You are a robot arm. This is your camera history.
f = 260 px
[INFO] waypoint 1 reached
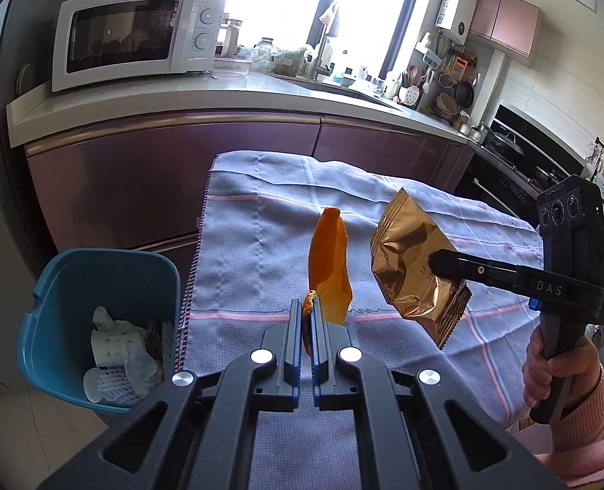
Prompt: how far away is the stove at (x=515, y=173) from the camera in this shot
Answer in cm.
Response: 121.8

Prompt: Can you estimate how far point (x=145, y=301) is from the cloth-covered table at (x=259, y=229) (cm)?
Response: 20.1

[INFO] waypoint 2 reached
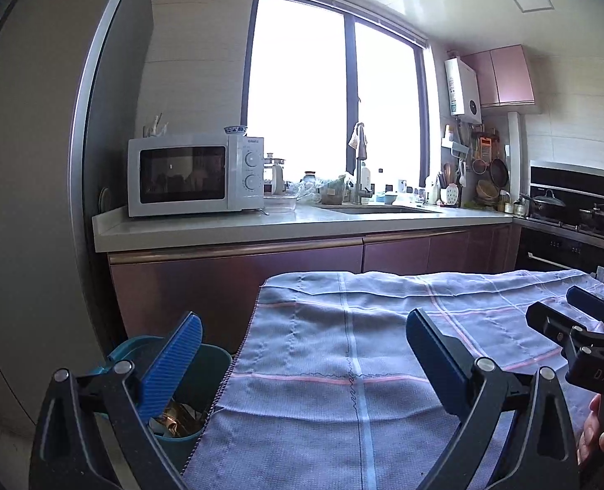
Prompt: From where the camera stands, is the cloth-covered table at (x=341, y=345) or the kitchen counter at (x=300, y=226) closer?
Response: cloth-covered table

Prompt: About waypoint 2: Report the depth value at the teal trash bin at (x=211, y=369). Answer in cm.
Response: 35.0

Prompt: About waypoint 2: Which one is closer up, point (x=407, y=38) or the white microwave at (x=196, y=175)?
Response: white microwave at (x=196, y=175)

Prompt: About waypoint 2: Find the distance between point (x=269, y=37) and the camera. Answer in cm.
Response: 113.1

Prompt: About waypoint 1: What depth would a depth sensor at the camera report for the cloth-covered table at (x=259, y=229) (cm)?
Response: 26.2

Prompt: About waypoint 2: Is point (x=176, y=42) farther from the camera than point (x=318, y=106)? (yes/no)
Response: No

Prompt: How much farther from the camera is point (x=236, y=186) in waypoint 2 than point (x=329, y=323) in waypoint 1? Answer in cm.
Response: 65.9

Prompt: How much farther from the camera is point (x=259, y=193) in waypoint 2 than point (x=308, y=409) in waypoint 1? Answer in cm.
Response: 68.9

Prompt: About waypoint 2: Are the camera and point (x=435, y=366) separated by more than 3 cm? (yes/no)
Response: Yes

